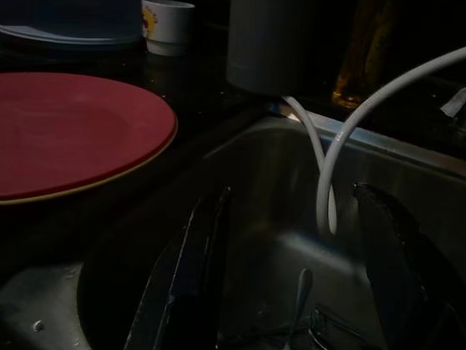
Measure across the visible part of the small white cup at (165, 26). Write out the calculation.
Actual size ≈ 7.7 cm
Opposite edges: (142, 24), (190, 30)
Apparent size = √((190 - 142)² + (30 - 24)²) = 48 px
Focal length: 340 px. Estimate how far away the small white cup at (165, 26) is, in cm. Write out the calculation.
Distance = focal length × actual size / apparent size = 340 × 7.7 / 48 = 54.5 cm
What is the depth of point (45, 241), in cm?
21.5
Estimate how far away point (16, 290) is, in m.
0.19
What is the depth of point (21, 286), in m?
0.19
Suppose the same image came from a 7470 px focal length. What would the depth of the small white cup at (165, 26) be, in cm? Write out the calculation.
Distance = focal length × actual size / apparent size = 7470 × 7.7 / 48 = 1198.3 cm
